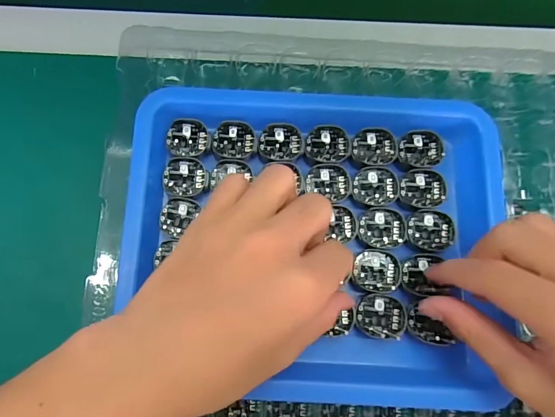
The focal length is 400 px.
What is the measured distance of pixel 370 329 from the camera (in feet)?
0.793

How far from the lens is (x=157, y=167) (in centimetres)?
24.3

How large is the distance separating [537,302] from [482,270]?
2.6 cm

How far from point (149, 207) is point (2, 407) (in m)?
0.118

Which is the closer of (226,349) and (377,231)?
(226,349)

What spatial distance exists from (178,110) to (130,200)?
6.5 centimetres

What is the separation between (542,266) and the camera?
0.624 feet

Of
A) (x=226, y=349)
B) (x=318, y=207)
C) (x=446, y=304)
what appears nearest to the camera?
(x=226, y=349)

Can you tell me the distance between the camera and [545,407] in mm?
187

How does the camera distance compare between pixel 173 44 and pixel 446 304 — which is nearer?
pixel 446 304

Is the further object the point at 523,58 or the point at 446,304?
the point at 523,58

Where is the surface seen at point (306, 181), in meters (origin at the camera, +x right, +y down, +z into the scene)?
(0.017, -0.017, 0.256)

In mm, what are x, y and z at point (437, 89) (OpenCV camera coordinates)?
(119, -90, 317)

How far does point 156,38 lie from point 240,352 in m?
0.230

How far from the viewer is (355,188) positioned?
25.8cm

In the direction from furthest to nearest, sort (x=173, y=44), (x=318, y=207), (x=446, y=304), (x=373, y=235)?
(x=173, y=44) → (x=373, y=235) → (x=446, y=304) → (x=318, y=207)

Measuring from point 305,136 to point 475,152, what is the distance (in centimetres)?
10.4

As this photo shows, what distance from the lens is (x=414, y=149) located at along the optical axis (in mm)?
267

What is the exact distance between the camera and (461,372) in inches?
9.14

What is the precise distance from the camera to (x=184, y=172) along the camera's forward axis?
0.814 ft

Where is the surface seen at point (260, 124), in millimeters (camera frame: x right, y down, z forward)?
(-12, -54, 258)

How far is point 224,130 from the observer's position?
0.841 ft

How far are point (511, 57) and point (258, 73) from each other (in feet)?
0.599
